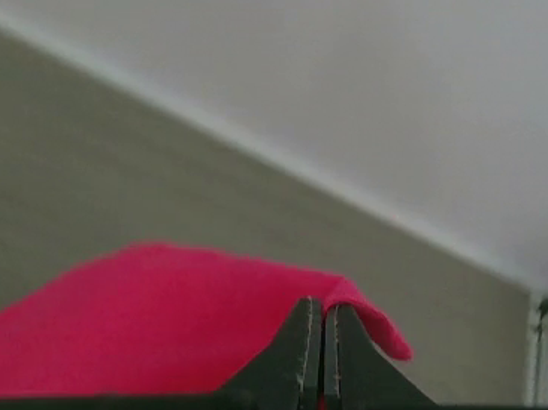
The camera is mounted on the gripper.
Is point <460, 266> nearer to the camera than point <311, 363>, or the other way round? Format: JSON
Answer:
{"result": "point <311, 363>"}
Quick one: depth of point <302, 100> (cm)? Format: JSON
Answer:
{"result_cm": 60.7}
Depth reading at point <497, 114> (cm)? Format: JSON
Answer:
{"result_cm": 54.3}
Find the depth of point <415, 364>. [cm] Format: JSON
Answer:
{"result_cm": 58.4}
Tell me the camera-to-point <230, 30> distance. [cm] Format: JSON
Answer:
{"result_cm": 57.3}
